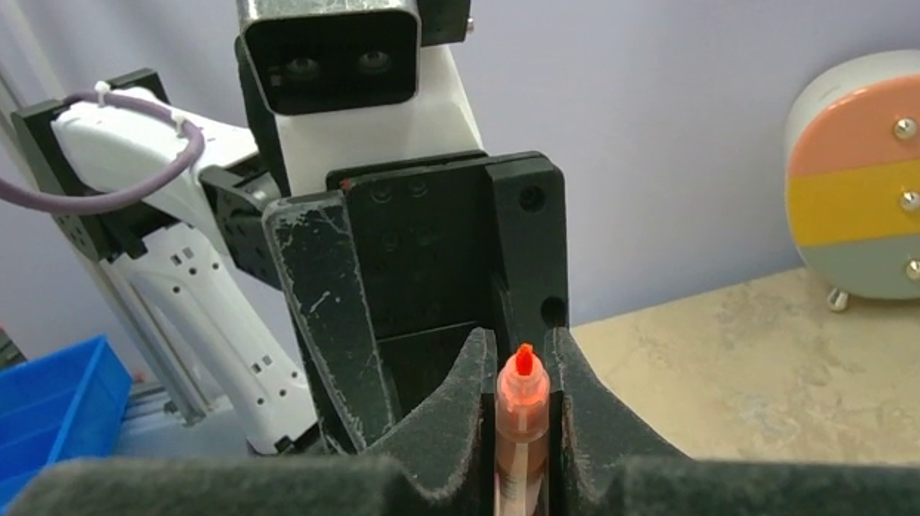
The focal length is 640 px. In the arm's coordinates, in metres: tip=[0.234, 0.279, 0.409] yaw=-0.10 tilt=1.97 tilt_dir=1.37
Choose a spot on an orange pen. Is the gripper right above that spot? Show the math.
Orange pen: at (524, 374)
Going straight down, the gripper lands: below the picture
Error right in the picture: about 0.004 m
Error up in the picture: about -0.033 m (measured in the arm's xy plane; from this camera angle, the point appears above the landing spot)
Picture right, in the arm's axes = (cos(yaw), sin(yaw)) = (cos(-0.10), sin(-0.10)) = (0.995, -0.100)
Picture up, in the arm's axes = (-sin(yaw), cos(yaw)) = (0.100, 0.995)
Move = error right * picture right + error up * picture up = 0.004 * (0.995, -0.100) + (-0.033) * (0.100, 0.995) = (0.001, -0.033) m
Target = tip + move = (0.234, 0.279) + (0.001, -0.033) = (0.235, 0.246) m
Length of the move = sqrt(0.001^2 + (-0.033)^2) = 0.033 m
Lined up (within 0.02 m)? 0.033 >= 0.02, so no
